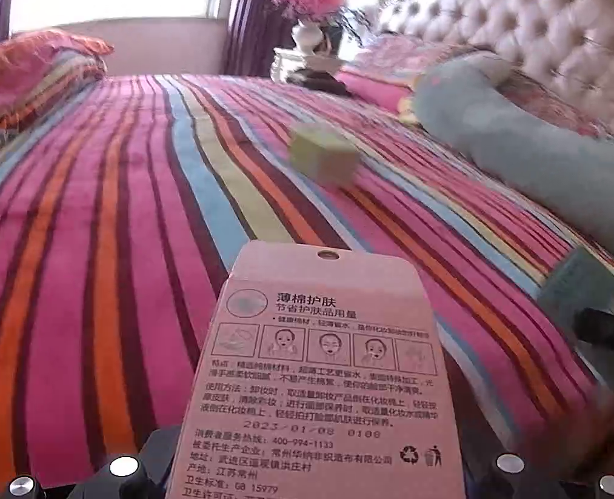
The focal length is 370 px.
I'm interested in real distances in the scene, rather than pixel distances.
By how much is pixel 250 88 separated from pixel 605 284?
1.19m

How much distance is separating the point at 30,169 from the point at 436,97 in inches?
38.98

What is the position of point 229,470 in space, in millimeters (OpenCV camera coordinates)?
(-15, 41, 60)

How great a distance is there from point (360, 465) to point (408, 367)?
0.03 meters

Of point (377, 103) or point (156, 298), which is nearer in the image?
point (156, 298)

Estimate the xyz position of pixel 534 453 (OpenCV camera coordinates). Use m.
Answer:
(0.157, 0.133, 0.191)

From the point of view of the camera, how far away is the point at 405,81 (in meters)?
1.21

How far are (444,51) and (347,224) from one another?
111.8cm

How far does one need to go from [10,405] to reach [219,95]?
0.96 meters

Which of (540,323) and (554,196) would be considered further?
(554,196)

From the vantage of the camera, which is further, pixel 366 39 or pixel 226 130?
pixel 366 39

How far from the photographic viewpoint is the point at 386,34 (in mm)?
1480

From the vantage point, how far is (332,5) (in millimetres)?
1864

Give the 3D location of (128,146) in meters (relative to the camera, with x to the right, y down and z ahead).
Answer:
(-0.254, -0.155, 0.479)

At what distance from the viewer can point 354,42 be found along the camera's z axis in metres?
1.99

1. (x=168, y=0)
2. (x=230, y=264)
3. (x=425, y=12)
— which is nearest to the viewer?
(x=230, y=264)

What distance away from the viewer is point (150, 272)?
0.25 meters

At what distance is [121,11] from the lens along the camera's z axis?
6.917ft

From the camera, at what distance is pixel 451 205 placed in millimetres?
484

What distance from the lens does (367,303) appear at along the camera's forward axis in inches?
3.82

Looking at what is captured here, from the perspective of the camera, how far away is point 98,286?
0.749 ft

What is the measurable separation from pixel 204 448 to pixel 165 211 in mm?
301

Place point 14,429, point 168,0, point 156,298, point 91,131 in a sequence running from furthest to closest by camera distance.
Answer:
point 168,0 → point 91,131 → point 156,298 → point 14,429
